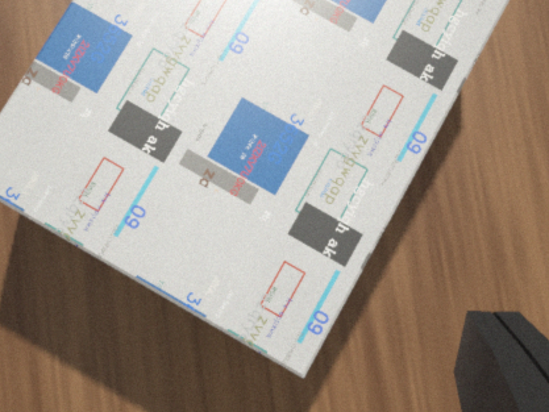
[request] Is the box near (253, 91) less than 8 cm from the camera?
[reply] no
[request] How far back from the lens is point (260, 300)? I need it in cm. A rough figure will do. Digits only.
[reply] 18
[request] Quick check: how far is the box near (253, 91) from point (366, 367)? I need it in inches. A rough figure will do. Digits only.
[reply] 4
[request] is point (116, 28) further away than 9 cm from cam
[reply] yes
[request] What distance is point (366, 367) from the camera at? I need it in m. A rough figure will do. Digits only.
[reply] 0.24
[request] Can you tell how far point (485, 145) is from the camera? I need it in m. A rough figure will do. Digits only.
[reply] 0.25
